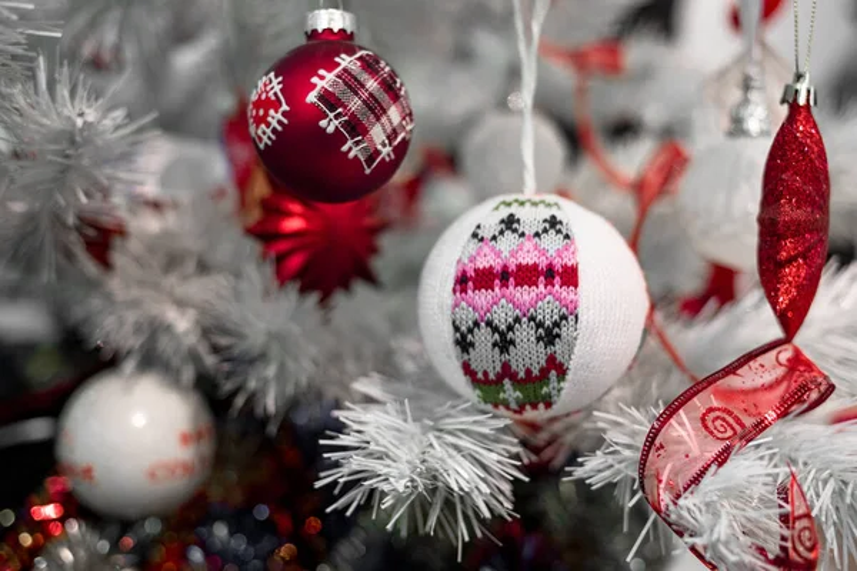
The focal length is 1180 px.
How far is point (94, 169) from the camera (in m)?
0.487
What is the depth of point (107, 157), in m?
0.490
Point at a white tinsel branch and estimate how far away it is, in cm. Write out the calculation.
Pixel: (423, 461)
Endpoints: (334, 434), (512, 488)
Apparent span = √((512 − 334)² + (488 − 434)²) = 186 px
Real span ≈ 7.0 cm
Depth = focal length × real span / apparent span = 1180 × 7.0 / 186 = 44.4 cm
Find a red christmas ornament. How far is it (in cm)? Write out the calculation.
Pixel: (793, 213)
Endpoints: (787, 336), (802, 76)
Apparent span = √((802 − 787)² + (336 − 76)²) = 260 px
Real span ≈ 9.5 cm
Depth = focal length × real span / apparent span = 1180 × 9.5 / 260 = 43.1 cm
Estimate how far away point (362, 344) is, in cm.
57.7
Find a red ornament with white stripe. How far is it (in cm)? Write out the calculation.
Pixel: (330, 114)
Endpoints: (324, 10), (336, 201)
Apparent span = √((336 − 324)² + (201 − 10)²) = 191 px
Real span ≈ 7.1 cm
Depth = focal length × real span / apparent span = 1180 × 7.1 / 191 = 43.9 cm
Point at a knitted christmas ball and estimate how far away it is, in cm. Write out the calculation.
Pixel: (533, 306)
Endpoints: (422, 286), (644, 323)
Apparent span = √((644 − 422)² + (323 − 286)²) = 225 px
Real span ≈ 8.3 cm
Depth = focal length × real span / apparent span = 1180 × 8.3 / 225 = 43.5 cm
